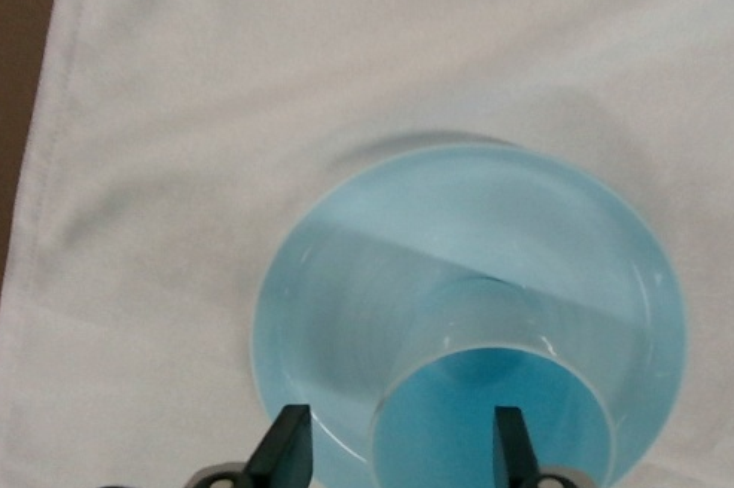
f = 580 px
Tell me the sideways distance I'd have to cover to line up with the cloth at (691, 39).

right 0.110m

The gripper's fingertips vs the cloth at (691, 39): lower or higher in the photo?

lower

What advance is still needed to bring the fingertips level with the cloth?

0.073m

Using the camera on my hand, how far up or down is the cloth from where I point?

up 0.135m

